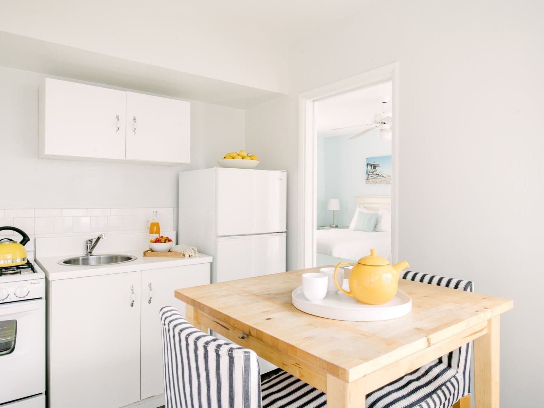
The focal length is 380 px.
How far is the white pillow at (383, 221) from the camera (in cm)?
596.9
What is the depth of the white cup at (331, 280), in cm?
138.7
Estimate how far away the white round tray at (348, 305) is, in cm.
117.9
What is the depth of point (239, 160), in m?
2.990
